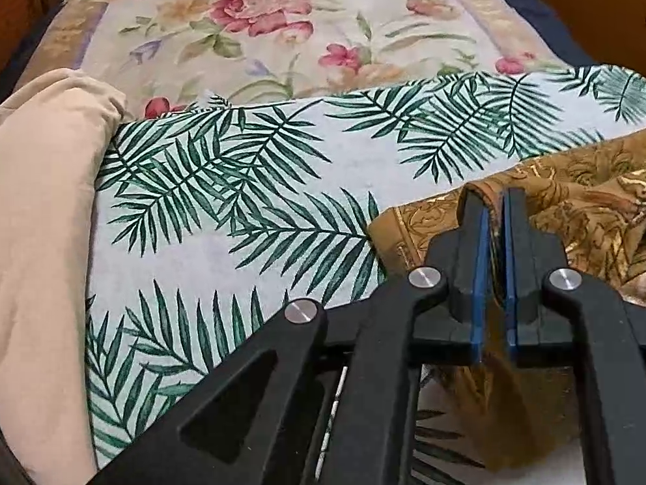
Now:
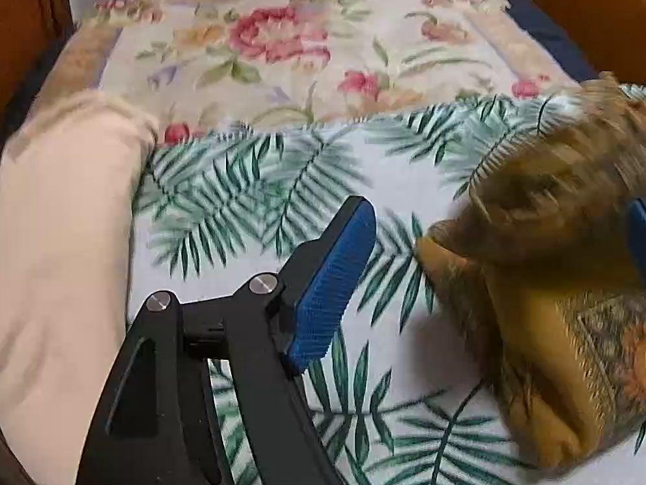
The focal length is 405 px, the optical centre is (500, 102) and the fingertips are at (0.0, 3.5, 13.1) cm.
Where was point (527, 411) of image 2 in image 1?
[480, 407]
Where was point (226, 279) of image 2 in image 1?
[180, 257]
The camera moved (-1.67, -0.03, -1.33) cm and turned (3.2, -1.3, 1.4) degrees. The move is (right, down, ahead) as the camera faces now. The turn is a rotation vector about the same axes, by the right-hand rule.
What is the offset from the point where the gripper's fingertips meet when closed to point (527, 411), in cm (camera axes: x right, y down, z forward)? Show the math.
Match in image 1: (480, 407)
Lens distortion: too large to triangulate
Depth by eye ≈ 15.0 cm
Right of the camera ≈ 1.3 cm
Down from the camera ≈ 14.6 cm
From the fingertips = (right, down, depth) − fingertips = (1.3, 14.6, 15.0) − (0.0, 3.5, 13.1) = (1.3, 11.1, 1.9) cm
Between the fingers? no
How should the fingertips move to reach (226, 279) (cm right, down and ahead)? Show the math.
Match in image 1: (180, 257)
Lens distortion: too large to triangulate
Depth by eye ≈ 16.5 cm
Right of the camera ≈ -14.8 cm
Down from the camera ≈ 9.5 cm
From the fingertips = (right, down, depth) − fingertips = (-14.8, 9.5, 16.5) − (0.0, 3.5, 13.1) = (-14.8, 6.0, 3.4) cm
Between the fingers? no
